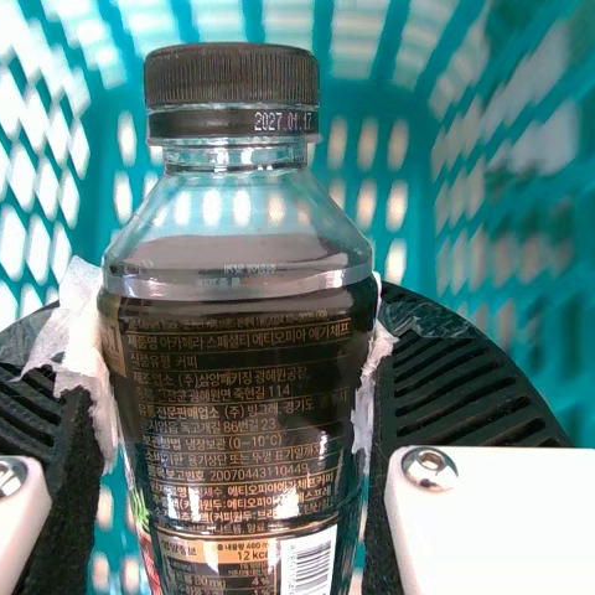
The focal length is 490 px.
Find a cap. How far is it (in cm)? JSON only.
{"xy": [229, 89], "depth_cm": 9.2}
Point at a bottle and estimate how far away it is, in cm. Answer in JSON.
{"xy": [237, 298], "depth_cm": 8.9}
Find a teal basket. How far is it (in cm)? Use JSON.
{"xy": [496, 148], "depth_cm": 20.3}
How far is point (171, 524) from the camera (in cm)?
10.2
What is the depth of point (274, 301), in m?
0.090
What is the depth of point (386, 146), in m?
0.291
